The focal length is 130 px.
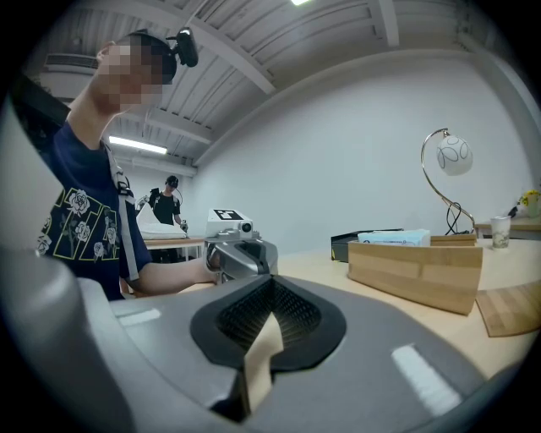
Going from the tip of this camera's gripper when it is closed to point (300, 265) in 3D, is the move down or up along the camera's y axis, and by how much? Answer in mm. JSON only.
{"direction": "down", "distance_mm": 128}

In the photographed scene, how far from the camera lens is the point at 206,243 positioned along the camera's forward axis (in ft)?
0.643

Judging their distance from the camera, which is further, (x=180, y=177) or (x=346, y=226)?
(x=180, y=177)

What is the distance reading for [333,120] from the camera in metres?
1.170

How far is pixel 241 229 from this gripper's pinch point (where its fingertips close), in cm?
13.6

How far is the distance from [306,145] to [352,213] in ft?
3.047

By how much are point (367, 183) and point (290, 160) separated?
92.1 cm

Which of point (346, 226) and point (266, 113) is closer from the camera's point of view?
point (346, 226)

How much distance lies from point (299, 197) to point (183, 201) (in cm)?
396.4

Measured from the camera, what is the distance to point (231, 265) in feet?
0.482

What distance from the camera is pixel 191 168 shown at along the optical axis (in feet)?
12.037

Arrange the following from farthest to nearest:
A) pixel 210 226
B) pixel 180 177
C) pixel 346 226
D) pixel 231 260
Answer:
pixel 180 177 → pixel 346 226 → pixel 210 226 → pixel 231 260

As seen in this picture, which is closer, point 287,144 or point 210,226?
point 210,226

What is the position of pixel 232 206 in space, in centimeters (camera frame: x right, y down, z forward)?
(-70.2, -9.8, 222.3)

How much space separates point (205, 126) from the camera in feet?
8.420

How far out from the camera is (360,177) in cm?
103.6

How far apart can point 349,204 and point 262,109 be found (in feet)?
6.865

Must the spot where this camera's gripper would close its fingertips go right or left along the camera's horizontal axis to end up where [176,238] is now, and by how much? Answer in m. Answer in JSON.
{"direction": "left", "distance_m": 1.050}

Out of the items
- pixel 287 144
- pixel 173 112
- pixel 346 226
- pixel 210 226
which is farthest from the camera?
pixel 173 112

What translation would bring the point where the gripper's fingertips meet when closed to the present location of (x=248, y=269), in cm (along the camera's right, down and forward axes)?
(-1.9, 0.8, 2.2)

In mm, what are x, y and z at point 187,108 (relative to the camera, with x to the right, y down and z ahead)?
(-1807, -2211, 1954)

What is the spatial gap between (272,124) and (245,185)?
1.051 metres

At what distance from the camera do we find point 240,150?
2.165 m

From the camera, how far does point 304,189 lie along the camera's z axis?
54.98 inches

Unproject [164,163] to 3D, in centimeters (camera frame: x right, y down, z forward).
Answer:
(-337.7, -152.6, 314.2)

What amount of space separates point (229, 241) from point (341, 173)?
1290mm

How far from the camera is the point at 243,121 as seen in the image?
211.2 cm
